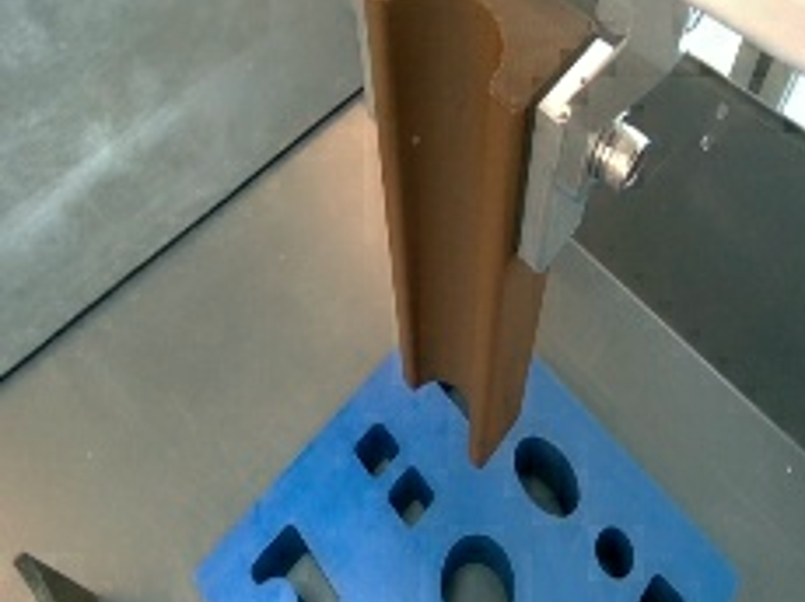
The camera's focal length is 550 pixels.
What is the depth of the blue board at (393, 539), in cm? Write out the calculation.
Actual size ≈ 28.9 cm
Edges: (222, 539), (705, 539)
Apparent size = 705 - 222 = 483 px
Depth = focal length * actual size / apparent size = 550 * 28.9 / 483 = 32.9 cm
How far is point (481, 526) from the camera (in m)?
0.33
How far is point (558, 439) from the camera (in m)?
0.35
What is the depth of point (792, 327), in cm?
36.2
